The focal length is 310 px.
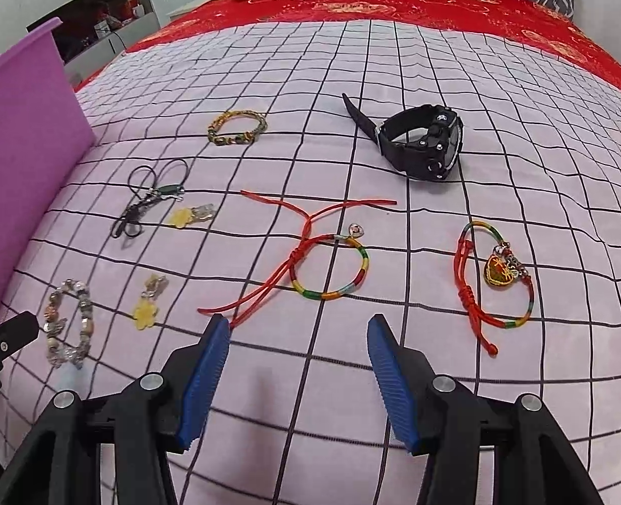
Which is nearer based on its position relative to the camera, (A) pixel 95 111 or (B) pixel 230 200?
(B) pixel 230 200

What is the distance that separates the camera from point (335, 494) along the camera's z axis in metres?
0.116

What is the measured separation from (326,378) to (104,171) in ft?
1.000

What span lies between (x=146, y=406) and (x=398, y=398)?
2.68 inches

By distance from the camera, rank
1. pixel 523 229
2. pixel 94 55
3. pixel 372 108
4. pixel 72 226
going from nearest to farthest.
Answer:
pixel 523 229 → pixel 72 226 → pixel 372 108 → pixel 94 55

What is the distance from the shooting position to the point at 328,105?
0.970 ft

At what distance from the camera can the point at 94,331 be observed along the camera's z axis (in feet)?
0.587

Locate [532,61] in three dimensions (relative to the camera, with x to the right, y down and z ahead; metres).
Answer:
(0.426, -0.359, 0.387)

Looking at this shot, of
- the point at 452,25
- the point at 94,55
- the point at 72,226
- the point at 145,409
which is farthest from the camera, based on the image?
the point at 94,55

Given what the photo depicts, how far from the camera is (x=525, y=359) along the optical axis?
0.465 ft

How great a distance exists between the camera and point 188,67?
41.9cm

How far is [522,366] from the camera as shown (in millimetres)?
140

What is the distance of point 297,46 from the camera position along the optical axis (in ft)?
1.379

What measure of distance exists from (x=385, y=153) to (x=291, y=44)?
0.338 m

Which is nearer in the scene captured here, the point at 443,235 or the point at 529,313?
the point at 529,313

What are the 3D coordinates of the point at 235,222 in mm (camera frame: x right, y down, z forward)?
(-55, -22, 220)

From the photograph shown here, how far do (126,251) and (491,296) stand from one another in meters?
0.263

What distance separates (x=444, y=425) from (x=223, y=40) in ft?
2.172

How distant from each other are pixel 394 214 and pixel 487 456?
0.549ft

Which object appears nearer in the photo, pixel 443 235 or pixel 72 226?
pixel 443 235

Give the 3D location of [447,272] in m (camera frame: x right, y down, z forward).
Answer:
(0.085, 0.012, 0.179)

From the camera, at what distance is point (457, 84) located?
1.034 feet

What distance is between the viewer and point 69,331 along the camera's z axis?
0.589ft
